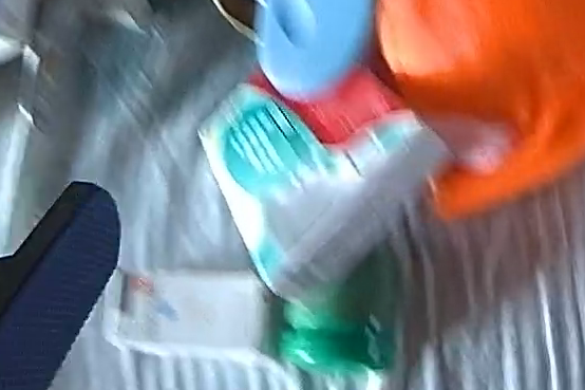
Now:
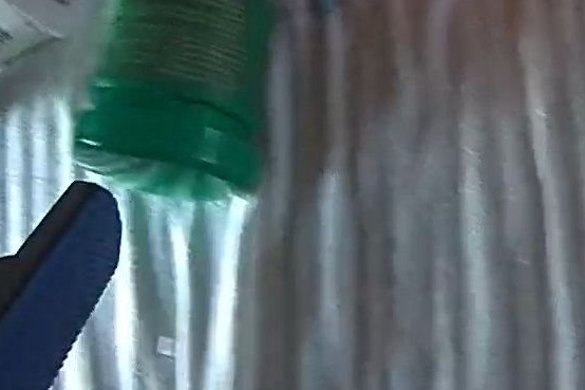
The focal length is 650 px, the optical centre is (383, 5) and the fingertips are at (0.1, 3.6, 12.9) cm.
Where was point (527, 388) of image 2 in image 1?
out of view
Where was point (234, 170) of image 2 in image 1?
[380, 360]
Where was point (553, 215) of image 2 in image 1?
[554, 375]
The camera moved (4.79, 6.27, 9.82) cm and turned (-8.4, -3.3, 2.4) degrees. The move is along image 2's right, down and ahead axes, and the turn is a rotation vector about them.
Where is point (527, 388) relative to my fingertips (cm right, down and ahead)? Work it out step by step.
Same point in image 1: out of view, so can't triangulate
Depth by eye ≈ 11.7 cm
Right of the camera ≈ 3.0 cm
Down from the camera ≈ 8.0 cm
From the fingertips = (right, down, depth) - fingertips = (3.0, 8.0, 11.7) - (0.1, 3.6, 12.9) = (2.9, 4.4, -1.2) cm
Between the fingers? no
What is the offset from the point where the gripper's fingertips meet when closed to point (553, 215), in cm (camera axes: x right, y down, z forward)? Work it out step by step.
Same point in image 1: (554, 375)
Lens distortion: too large to triangulate
Depth by eye ≈ 13.4 cm
Right of the camera ≈ 3.7 cm
Down from the camera ≈ 4.6 cm
From the fingertips = (right, down, depth) - fingertips = (3.7, 4.6, 13.4) - (0.1, 3.6, 12.9) = (3.6, 1.0, 0.5) cm
Between the fingers? maybe
